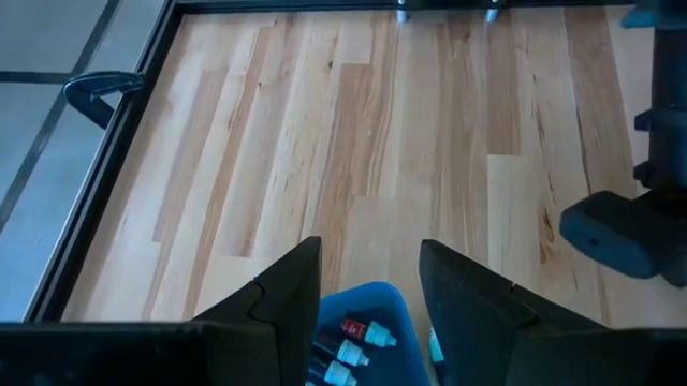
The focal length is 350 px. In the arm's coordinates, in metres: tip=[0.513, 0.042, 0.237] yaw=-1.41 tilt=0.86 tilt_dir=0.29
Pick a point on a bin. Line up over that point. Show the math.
Bin: pixel (370, 306)
Going straight down, the gripper lands at: (396, 335)
Offset right in the image ≈ -0.020 m
Offset up in the image ≈ 0.022 m
Image right, in the arm's axes = (cos(yaw), sin(yaw)) = (cos(-1.41), sin(-1.41)) = (0.160, -0.987)
Image up, in the arm's axes = (-sin(yaw), cos(yaw)) = (0.987, 0.160)
Move = offset right × image right + offset up × image up = -0.020 × (0.160, -0.987) + 0.022 × (0.987, 0.160) = (0.019, 0.023) m
Goal = tip + move = (0.513, 0.042) + (0.019, 0.023) = (0.532, 0.065) m
Length of the move = √(0.019² + 0.023²) = 0.030 m
Lined up to begin with (within 0.02 m)? 0.030 ≥ 0.02, so no
